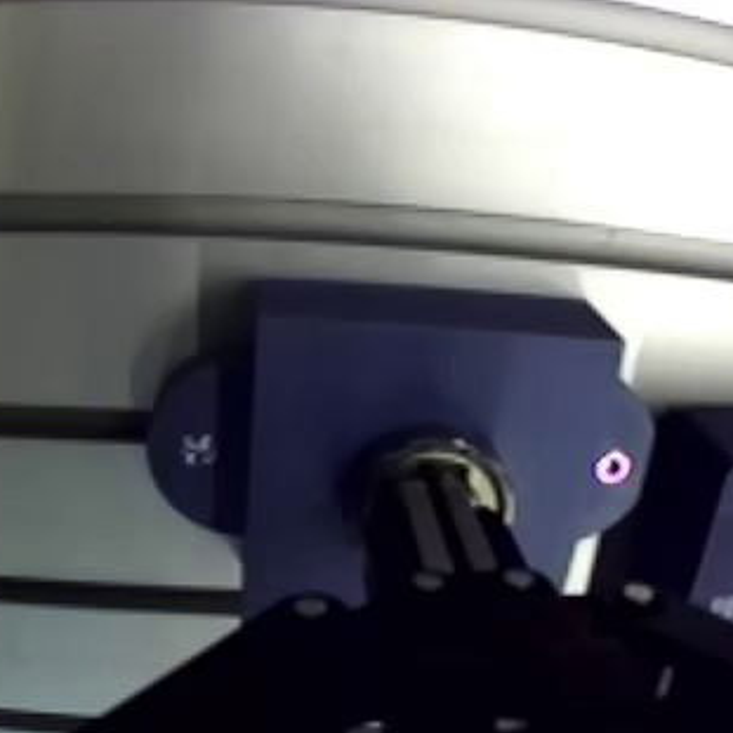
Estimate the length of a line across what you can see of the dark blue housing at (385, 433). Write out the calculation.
Real span ≈ 11.3 cm
Endpoints: (147, 459), (644, 406)
Span in pixels = √((644 − 147)² + (459 − 406)²) = 500 px
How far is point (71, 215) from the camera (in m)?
0.190
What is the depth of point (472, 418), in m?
0.180
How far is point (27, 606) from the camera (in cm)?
23.2
